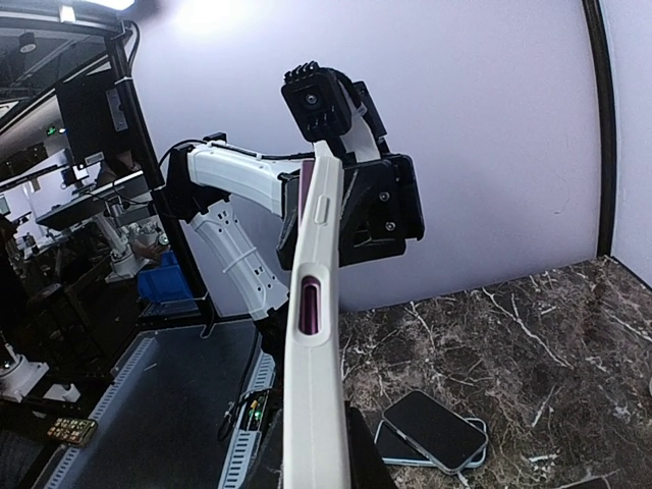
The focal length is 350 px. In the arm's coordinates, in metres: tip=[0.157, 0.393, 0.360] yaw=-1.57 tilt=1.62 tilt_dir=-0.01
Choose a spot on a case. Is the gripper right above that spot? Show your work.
Case: pixel (314, 337)
Spot straight below the gripper: (317, 422)
Gap right in the image ~ 0.007 m
Gap up in the image ~ -0.005 m (measured in the arm's xy plane; from this camera angle, the point appears above the landing spot)
Image right, in the arm's axes = (cos(yaw), sin(yaw)) = (cos(-1.57), sin(-1.57)) = (0.001, -1.000)
Image up, in the arm's axes = (-sin(yaw), cos(yaw)) = (1.000, 0.001)
Move = gap right * image right + gap up * image up = 0.007 * (0.001, -1.000) + (-0.005) * (1.000, 0.001) = (-0.005, -0.007) m
Target = tip + move = (0.157, 0.393) + (-0.005, -0.007) = (0.152, 0.386) m
Distance to move = sqrt((-0.005)**2 + (-0.007)**2) = 0.009 m
Lined up (within 0.02 m)? 0.009 < 0.02, so yes
